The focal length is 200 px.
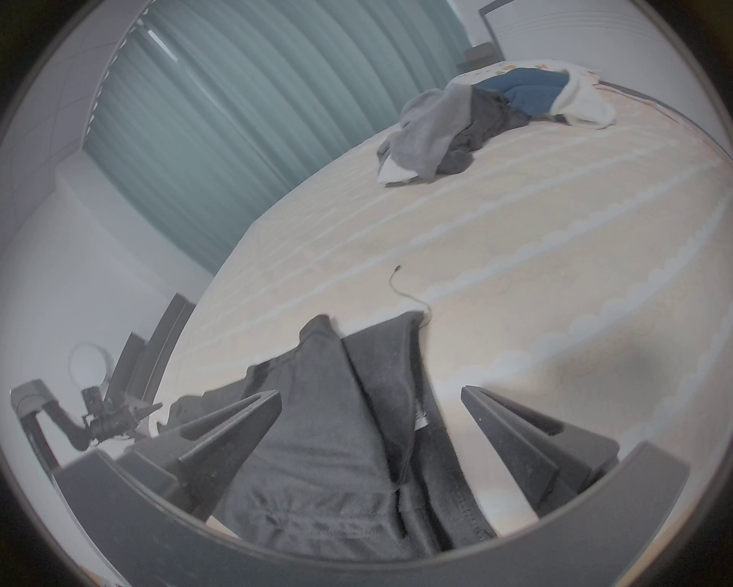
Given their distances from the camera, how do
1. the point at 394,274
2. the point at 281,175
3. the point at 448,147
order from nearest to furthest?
the point at 394,274 < the point at 448,147 < the point at 281,175

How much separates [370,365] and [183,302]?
2619 mm

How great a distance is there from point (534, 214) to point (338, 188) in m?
0.503

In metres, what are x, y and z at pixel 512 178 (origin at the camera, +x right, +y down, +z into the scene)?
(0.182, -0.143, 0.189)

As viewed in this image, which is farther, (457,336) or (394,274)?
(394,274)

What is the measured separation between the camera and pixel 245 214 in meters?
1.630

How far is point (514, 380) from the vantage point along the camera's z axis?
9.6cm

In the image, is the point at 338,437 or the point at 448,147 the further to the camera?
the point at 448,147

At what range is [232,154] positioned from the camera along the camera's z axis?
1191 millimetres

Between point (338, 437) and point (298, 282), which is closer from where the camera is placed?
point (338, 437)

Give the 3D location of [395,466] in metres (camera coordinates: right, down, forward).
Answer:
(0.018, 0.105, 0.097)

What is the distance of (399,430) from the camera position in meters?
0.112

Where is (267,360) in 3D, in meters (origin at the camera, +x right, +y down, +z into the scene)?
(-0.130, 0.088, 0.239)

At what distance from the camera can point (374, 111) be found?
1.053 metres

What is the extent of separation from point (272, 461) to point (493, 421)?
0.558 feet

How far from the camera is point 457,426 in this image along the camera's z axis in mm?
100

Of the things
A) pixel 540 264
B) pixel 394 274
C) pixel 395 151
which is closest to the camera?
pixel 540 264

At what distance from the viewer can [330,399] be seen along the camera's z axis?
0.140 meters

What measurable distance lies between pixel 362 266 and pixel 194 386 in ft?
1.538

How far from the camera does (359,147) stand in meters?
0.867

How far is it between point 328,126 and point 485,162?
1392mm

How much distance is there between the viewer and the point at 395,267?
21.0 centimetres

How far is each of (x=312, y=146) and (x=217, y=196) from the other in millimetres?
1019
